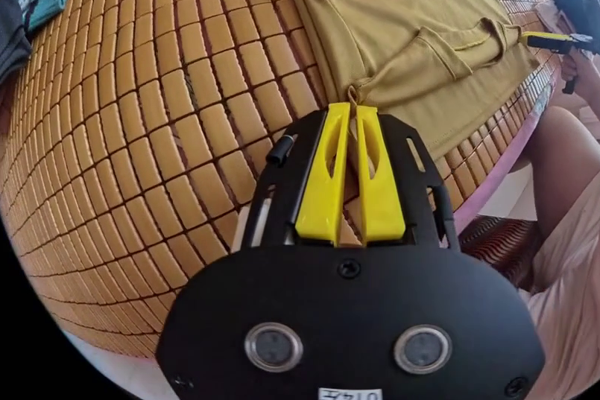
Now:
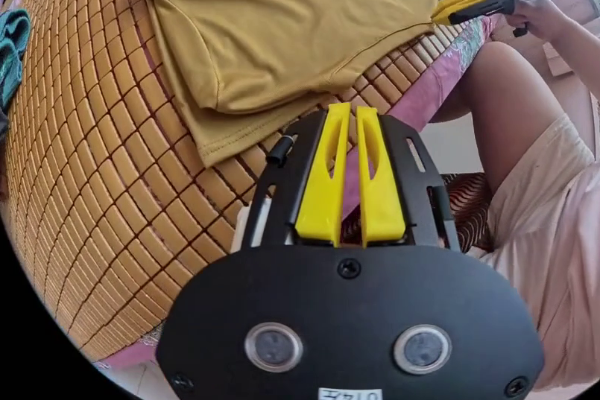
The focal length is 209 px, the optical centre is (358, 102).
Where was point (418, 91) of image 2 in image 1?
[515, 142]
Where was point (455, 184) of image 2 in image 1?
[504, 227]
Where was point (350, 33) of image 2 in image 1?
[480, 81]
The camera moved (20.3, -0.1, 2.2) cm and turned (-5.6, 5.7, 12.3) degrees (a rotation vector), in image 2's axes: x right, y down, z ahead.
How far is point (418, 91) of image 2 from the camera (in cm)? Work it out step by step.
Match in image 1: (515, 142)
Lens distortion: too large to triangulate
Estimated depth ≈ 40.9 cm
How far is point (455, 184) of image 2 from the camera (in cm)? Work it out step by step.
Match in image 1: (504, 227)
Lens distortion: too large to triangulate
Estimated depth ≈ 59.4 cm
